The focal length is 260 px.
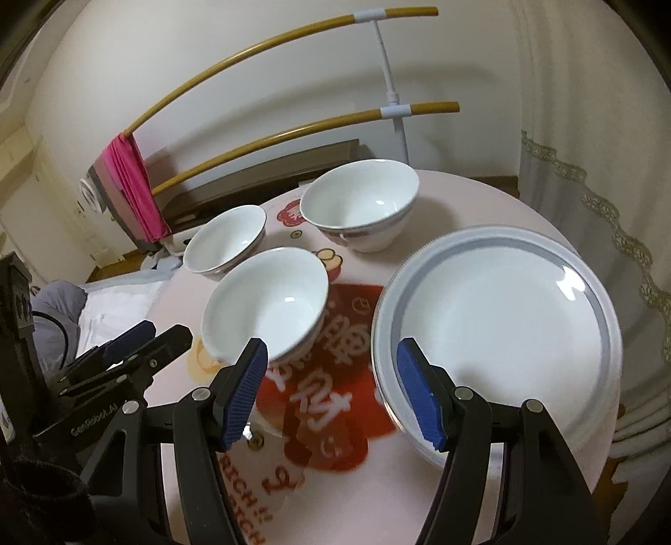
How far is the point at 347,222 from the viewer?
1.032ft

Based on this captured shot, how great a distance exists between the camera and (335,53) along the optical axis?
99.4cm

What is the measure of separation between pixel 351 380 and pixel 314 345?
0.167 feet

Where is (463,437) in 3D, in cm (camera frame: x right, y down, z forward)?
(3.6, 4.4, 5.3)

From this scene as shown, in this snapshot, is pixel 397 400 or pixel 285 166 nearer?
pixel 397 400

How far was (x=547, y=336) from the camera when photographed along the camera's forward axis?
0.501 feet

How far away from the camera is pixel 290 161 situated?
4.551 feet

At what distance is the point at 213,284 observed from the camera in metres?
0.351

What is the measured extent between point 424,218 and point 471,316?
15.0 cm

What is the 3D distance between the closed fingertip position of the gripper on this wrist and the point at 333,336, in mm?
109

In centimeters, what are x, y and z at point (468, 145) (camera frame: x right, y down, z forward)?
(85.8, -81.3, 129.5)

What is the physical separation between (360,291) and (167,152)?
1950mm

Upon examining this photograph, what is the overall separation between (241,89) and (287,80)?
285mm

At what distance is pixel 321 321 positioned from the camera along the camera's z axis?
0.613 feet

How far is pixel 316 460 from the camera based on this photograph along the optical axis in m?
0.166

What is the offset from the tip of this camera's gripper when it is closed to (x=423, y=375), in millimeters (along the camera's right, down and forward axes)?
(32, -1, -46)

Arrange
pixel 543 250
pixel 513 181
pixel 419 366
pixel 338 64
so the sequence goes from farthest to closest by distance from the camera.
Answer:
1. pixel 513 181
2. pixel 338 64
3. pixel 543 250
4. pixel 419 366

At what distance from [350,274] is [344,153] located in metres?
1.152

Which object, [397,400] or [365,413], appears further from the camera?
[365,413]

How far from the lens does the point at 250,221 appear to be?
318mm

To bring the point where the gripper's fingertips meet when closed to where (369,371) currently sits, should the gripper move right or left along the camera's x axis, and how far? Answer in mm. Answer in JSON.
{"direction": "right", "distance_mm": 31}

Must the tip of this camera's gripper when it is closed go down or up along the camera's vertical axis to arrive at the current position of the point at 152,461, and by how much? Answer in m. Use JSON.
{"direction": "down", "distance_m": 0.020}

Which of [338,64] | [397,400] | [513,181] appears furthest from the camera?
[513,181]

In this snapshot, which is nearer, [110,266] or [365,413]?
[365,413]

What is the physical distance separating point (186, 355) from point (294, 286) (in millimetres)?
173

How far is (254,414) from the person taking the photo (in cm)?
20.5

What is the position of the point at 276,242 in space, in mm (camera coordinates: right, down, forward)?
(-77, -48, 362)
